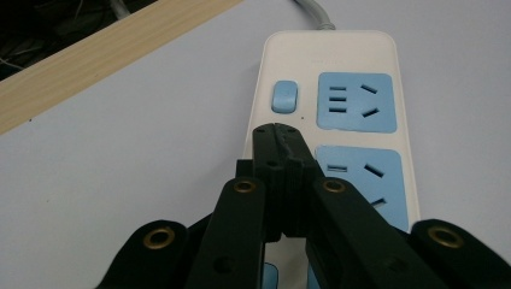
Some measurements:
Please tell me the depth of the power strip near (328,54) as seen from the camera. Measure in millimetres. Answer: I'd say 140 mm.
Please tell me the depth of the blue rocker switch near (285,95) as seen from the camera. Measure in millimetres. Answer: I'd say 128 mm.
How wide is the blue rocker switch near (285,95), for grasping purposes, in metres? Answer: I'd say 0.012 m.
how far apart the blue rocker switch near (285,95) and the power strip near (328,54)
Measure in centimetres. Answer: 3.7 cm
